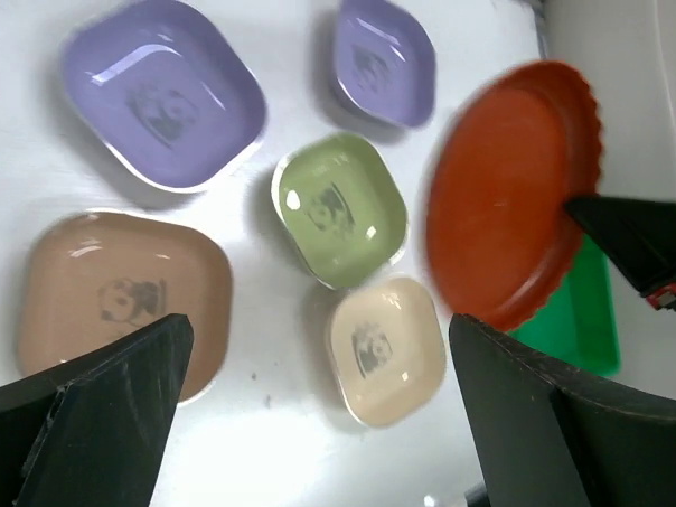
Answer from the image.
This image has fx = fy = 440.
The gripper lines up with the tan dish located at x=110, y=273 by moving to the left.
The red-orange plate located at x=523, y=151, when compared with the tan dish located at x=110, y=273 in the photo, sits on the right.
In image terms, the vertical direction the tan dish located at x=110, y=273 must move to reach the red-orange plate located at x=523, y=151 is up.
